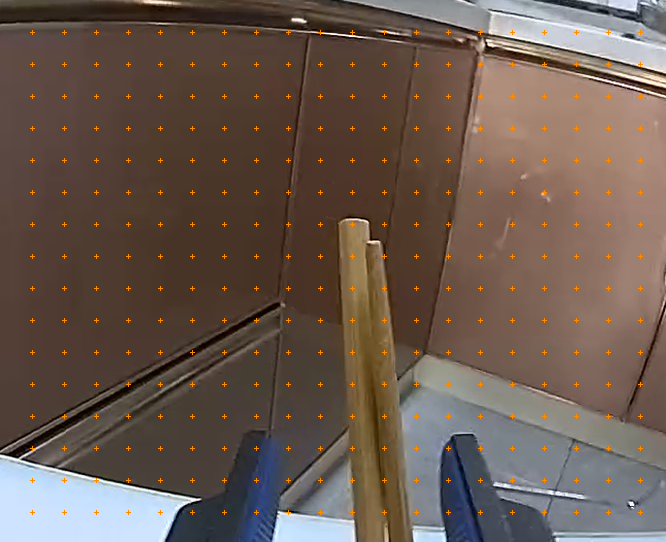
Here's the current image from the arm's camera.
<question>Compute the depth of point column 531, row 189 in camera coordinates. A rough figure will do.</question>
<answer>114 cm</answer>
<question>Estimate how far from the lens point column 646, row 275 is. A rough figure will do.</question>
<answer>107 cm</answer>
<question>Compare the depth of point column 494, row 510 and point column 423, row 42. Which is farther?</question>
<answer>point column 423, row 42</answer>
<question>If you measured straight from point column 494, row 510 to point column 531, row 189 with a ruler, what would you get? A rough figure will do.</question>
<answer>112 cm</answer>
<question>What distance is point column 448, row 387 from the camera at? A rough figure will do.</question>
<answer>135 cm</answer>
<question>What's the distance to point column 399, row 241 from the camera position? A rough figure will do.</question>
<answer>102 cm</answer>
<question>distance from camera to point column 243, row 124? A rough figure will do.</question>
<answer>57 cm</answer>
